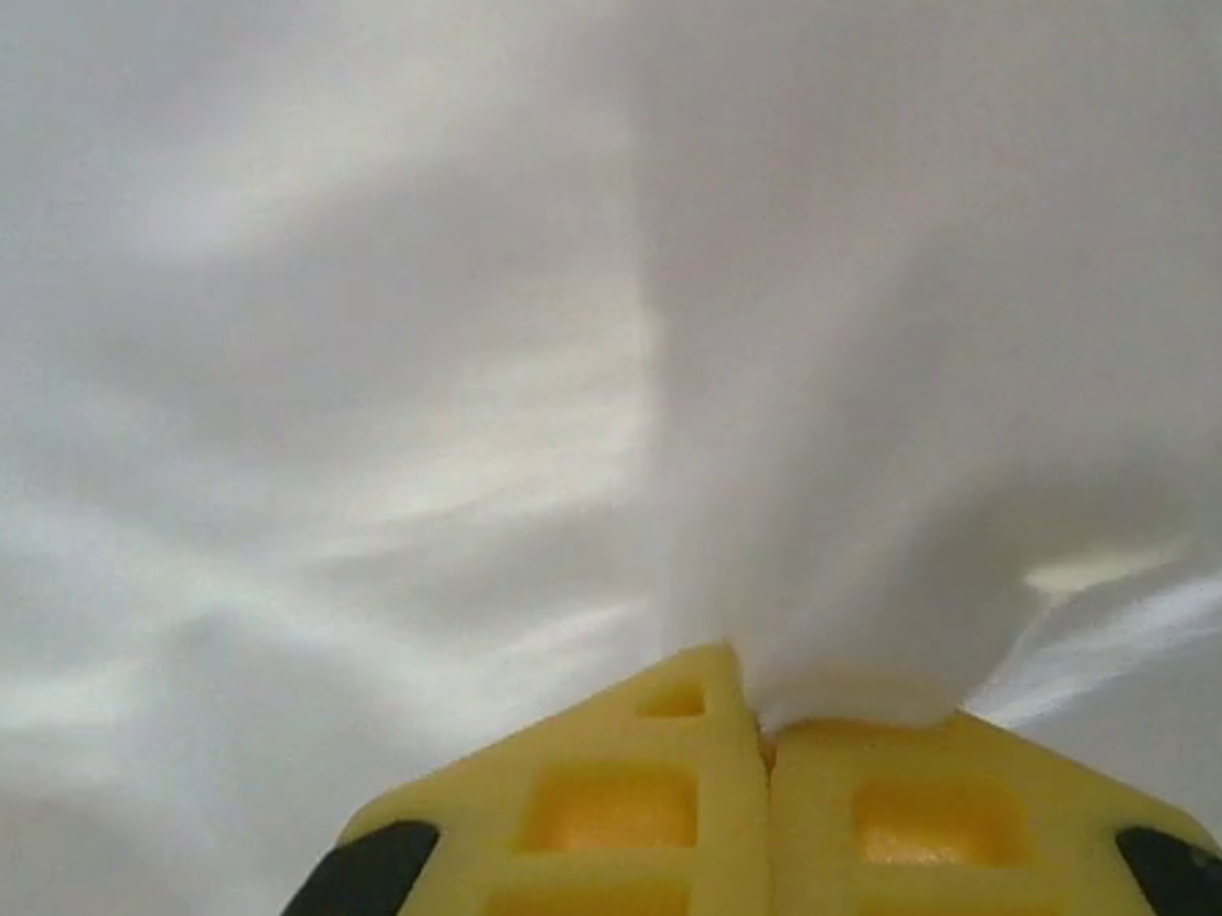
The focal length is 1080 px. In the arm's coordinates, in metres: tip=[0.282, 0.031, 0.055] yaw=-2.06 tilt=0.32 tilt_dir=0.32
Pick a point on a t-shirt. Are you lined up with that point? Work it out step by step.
T-shirt: pixel (930, 269)
Where the gripper would land: (839, 549)
Gap right in the image ~ 0.008 m
Gap up in the image ~ 0.032 m
Image right, in the arm's axes = (cos(yaw), sin(yaw)) = (cos(-2.06), sin(-2.06)) = (-0.470, -0.883)
Image up, in the arm's axes = (-sin(yaw), cos(yaw)) = (0.883, -0.470)
Move = gap right * image right + gap up * image up = 0.008 * (-0.470, -0.883) + 0.032 * (0.883, -0.470) = (0.024, -0.022) m
New position = tip + move = (0.282, 0.031) + (0.024, -0.022) = (0.306, 0.009) m
Length of the move = sqrt(0.024**2 + (-0.022)**2) = 0.033 m
Lined up (within 0.02 m)? 0.033 >= 0.02, so no
